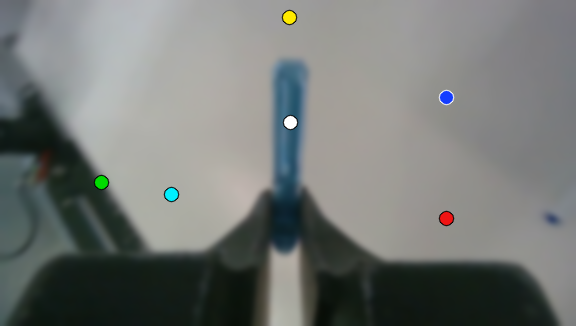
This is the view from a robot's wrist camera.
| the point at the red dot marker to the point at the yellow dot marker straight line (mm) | 248 |
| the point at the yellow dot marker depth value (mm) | 309 |
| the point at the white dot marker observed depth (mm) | 107 |
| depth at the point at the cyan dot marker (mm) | 379 |
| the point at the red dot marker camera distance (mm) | 238 |
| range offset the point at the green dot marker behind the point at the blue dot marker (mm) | 207 |
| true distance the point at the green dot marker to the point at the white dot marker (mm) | 451 |
